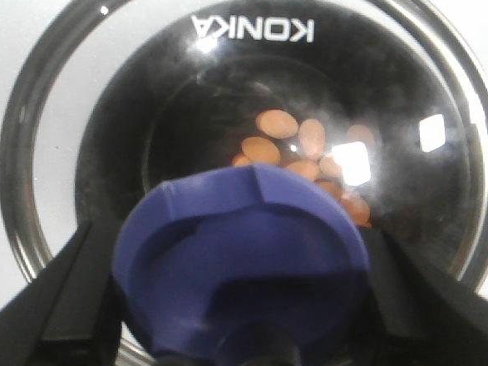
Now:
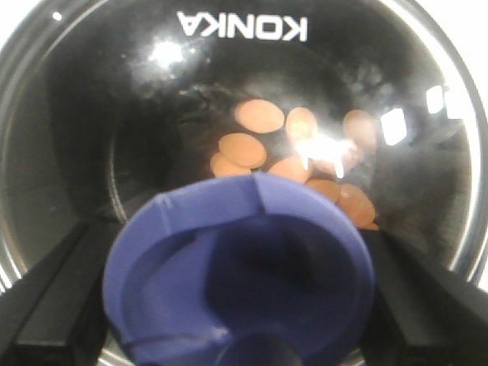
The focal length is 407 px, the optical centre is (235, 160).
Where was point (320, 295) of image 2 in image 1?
moved
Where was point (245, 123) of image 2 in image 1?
[262, 128]
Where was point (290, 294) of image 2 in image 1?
moved
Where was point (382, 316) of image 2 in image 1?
on the gripper
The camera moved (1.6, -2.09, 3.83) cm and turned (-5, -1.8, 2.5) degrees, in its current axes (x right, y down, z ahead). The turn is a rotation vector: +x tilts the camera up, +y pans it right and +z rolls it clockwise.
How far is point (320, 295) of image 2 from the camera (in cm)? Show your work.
Same point in image 1: it moved, so can't triangulate
Depth by eye ≈ 8.7 cm
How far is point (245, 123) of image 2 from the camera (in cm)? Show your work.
Same point in image 1: (262, 128)
Lens distortion: small
Corrected for the turn = (262, 128) rotated by (5, 1.8, -2.5) degrees = (273, 90)
Disparity in y = 90 − 123 = -33 px
Pixels from centre = 90 − 160 = -70 px
Depth = (focal length × move down − pixels from centre × move ahead) / disparity = (407 × (-2.09) − (-70) × 3.83) / (-33) = (-850.63 − (-268.1)) / (-33) = -582.53 / (-33) = 17.7 cm
